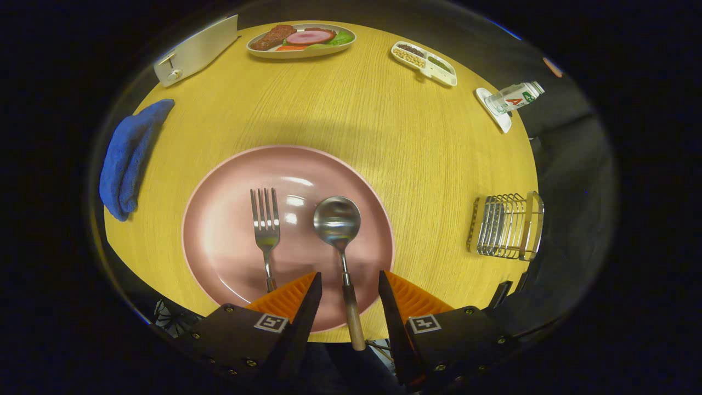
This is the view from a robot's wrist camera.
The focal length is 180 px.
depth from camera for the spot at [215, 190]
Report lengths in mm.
~130 millimetres.

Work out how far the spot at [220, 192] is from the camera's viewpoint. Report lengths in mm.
~135 millimetres.

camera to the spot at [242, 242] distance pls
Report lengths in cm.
~14.5 centimetres.

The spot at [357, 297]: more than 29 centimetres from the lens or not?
No.

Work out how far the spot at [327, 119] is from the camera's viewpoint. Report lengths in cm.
~18.8 centimetres.

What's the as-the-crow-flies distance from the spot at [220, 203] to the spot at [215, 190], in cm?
~1.6 centimetres.

